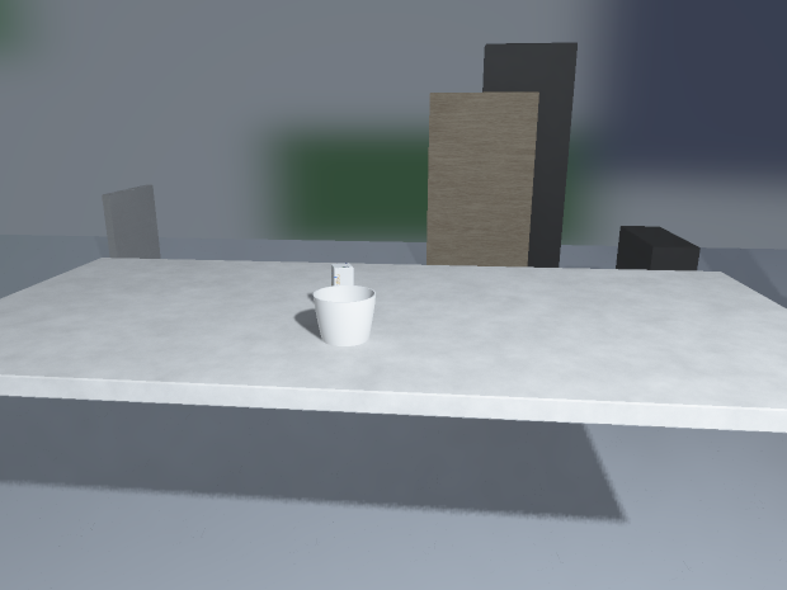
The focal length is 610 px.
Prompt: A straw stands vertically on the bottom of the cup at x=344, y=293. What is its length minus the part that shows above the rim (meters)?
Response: 0.06 meters

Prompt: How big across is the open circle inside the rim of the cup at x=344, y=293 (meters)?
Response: 0.09 meters

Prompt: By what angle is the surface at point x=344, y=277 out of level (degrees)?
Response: 90 deg

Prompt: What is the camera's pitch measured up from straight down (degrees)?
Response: 74 deg

